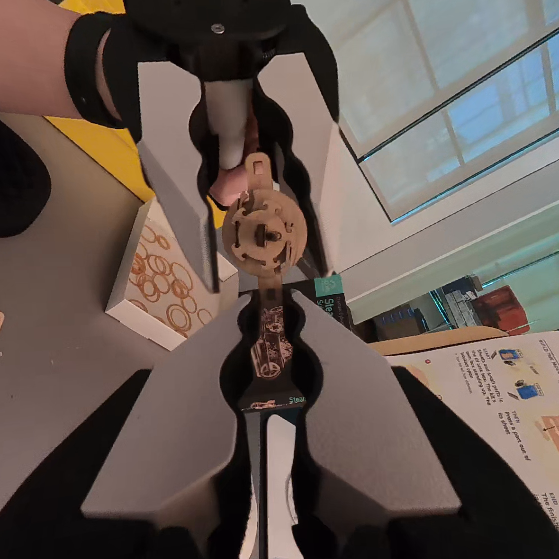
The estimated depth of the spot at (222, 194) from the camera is 23.6 cm.
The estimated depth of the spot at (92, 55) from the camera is 26.8 cm.
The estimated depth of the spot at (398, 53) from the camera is 277.6 cm.
